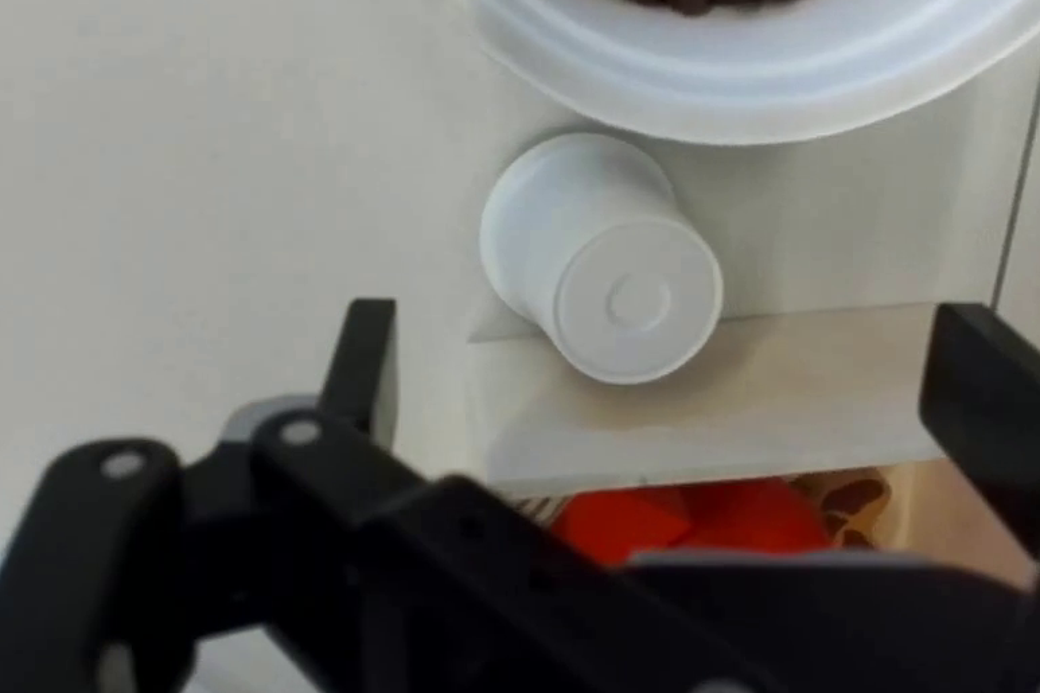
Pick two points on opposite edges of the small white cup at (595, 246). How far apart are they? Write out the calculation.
Physical span ≈ 6.0 cm
Opposite edges: (510, 166), (701, 345)
Span in the image = √((701 − 510)² + (345 − 166)²) = 262 px
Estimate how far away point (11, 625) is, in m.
0.085
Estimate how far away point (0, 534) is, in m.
0.259
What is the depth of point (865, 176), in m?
0.248
